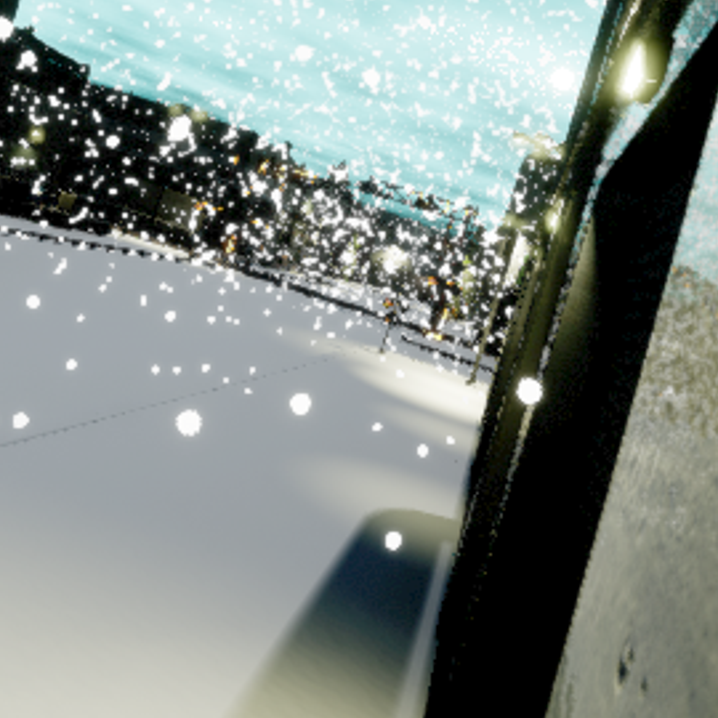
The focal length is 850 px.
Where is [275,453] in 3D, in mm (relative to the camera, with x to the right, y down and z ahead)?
(-1260, 1245, 13488)

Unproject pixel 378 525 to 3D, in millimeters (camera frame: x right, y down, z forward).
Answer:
(257, 1955, 11684)

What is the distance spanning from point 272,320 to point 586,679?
117ft

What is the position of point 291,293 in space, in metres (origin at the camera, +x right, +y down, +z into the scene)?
(-4.70, -5.00, 59.41)

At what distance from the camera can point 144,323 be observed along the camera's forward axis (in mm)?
23924

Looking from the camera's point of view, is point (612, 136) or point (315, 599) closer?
point (612, 136)

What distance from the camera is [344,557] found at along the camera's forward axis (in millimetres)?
10053

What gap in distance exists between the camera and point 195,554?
28.6ft

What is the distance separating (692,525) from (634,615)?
7.9 inches

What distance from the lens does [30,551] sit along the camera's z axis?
7582mm

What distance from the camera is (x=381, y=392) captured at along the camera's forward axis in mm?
23910

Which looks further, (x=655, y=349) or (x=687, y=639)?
(x=655, y=349)

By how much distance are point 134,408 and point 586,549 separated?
932cm

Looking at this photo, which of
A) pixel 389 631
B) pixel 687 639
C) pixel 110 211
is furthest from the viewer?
pixel 110 211

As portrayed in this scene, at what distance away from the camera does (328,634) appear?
26.3 ft

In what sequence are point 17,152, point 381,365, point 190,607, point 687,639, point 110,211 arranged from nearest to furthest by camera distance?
1. point 687,639
2. point 190,607
3. point 381,365
4. point 17,152
5. point 110,211

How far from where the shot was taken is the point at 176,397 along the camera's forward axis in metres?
14.8

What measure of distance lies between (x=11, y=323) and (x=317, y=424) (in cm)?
675

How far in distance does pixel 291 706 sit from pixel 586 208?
4789mm

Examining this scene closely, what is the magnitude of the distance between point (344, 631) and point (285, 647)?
2.67ft

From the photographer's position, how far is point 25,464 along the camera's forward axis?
31.1 ft

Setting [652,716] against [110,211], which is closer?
[652,716]

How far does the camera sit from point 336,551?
10133 mm
